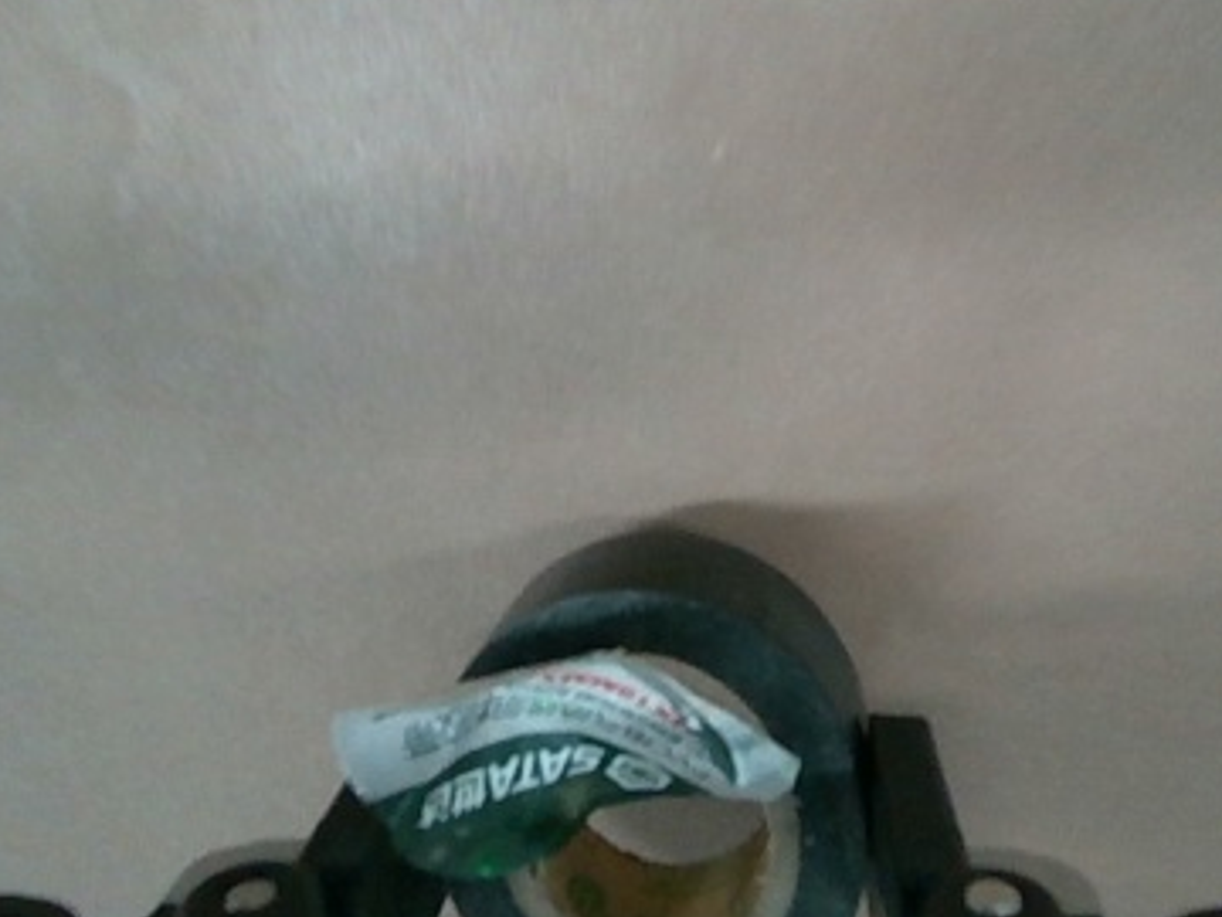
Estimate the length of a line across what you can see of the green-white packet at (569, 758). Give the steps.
Physical size: about 3.8 cm
Edge pixels: (371, 810), (742, 714)
Apparent size = sqrt((742 - 371)^2 + (810 - 714)^2) = 383 px
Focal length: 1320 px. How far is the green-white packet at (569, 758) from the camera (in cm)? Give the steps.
Depth = focal length * physical size / apparent size = 1320 * 3.8 / 383 = 13.1 cm
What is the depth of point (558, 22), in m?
0.16
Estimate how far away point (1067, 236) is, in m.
0.15
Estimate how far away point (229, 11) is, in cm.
16.3
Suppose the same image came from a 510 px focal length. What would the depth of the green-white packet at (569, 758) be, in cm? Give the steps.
Depth = focal length * physical size / apparent size = 510 * 3.8 / 383 = 5.1 cm
